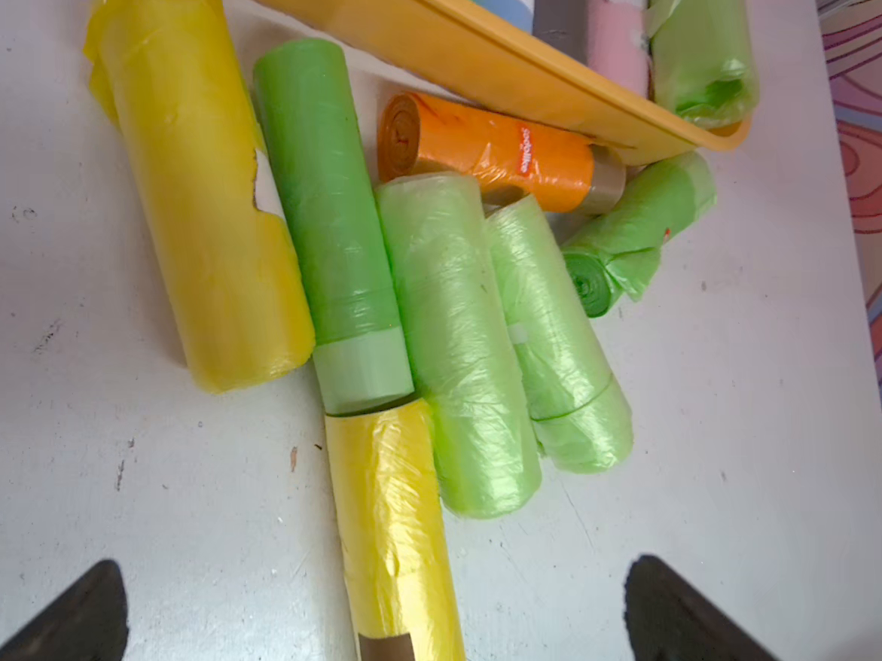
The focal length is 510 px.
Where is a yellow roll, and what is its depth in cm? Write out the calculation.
Position in the image: (396, 565)
Edges: (347, 595), (452, 579)
Span in pixels = sqrt((452 - 347)^2 + (595 - 579)^2) = 106 px
Real span: about 4.3 cm
Distance = focal length * real span / span in pixels = 510 * 4.3 / 106 = 20.7 cm
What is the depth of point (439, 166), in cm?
24.0
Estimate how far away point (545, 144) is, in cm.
26.8
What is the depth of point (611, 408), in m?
0.254
